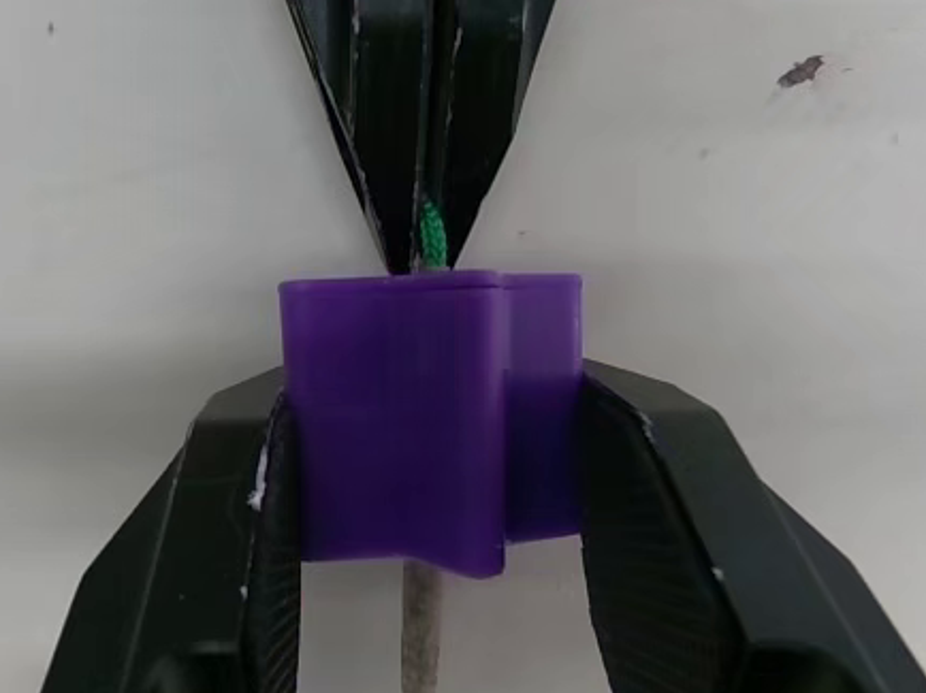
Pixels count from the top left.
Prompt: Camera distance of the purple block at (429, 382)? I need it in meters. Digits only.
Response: 0.082

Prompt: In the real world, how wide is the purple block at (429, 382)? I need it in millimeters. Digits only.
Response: 28

